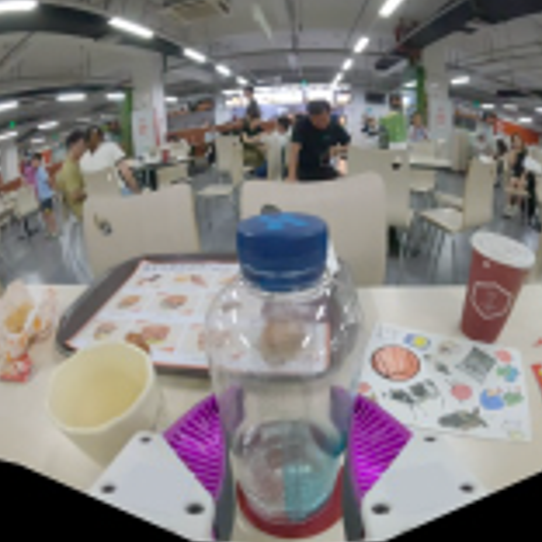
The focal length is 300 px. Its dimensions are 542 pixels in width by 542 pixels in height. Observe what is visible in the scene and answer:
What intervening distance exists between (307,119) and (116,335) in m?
2.444

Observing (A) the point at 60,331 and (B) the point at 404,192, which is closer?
(A) the point at 60,331

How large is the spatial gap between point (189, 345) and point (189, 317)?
59mm

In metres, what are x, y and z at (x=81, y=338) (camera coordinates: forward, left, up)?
(0.372, 0.279, -0.097)

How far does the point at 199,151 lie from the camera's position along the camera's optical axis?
261.21 inches

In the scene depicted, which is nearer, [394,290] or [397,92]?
[394,290]

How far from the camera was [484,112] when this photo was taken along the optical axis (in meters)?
5.286

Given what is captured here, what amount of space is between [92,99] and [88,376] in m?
8.161

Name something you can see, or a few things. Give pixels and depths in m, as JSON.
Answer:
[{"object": "printed tray liner", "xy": [161, 307], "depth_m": 0.432}]

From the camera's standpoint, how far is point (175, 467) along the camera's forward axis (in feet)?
0.246

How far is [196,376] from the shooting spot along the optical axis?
1.036 feet

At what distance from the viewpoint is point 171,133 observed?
21.729ft

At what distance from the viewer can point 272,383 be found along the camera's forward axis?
0.084 meters

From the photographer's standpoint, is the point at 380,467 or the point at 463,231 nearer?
the point at 380,467

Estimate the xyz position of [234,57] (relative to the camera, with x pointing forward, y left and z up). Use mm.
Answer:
(5935, 968, 5148)

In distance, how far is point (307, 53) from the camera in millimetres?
5983

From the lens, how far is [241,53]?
584.9cm

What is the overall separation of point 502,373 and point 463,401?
0.249ft
